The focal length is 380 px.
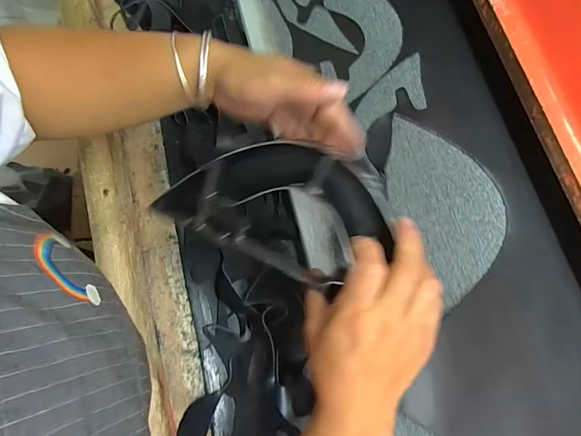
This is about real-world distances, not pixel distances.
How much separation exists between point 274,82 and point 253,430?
0.361 meters

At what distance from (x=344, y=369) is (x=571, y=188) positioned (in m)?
0.340

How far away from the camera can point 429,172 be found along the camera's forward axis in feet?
1.590

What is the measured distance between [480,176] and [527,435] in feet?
0.959

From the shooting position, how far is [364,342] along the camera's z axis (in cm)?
26.7

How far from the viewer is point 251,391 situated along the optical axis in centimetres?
42.5

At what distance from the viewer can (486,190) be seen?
47.6cm

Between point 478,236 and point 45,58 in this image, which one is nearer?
point 45,58

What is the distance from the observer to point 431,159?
48.8cm

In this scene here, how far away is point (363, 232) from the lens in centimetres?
29.2

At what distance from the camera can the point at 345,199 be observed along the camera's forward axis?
298 millimetres

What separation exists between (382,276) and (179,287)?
0.892 feet

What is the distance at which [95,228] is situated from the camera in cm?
42.2

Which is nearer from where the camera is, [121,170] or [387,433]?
[387,433]

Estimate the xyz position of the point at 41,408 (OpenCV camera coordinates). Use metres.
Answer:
(-0.130, 0.099, 0.198)

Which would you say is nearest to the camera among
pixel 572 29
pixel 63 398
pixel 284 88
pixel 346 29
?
pixel 63 398

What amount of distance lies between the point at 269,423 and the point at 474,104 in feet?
1.632

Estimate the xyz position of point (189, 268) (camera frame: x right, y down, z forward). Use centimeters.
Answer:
(-12.0, 6.0, 45.4)

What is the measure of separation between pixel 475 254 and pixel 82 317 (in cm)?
41.1

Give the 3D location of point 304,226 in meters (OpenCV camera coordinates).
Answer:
(0.017, 0.010, 0.449)

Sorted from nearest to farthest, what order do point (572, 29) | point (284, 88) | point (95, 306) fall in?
point (95, 306) < point (284, 88) < point (572, 29)

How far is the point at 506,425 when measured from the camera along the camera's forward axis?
411 millimetres

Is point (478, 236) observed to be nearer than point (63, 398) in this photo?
No
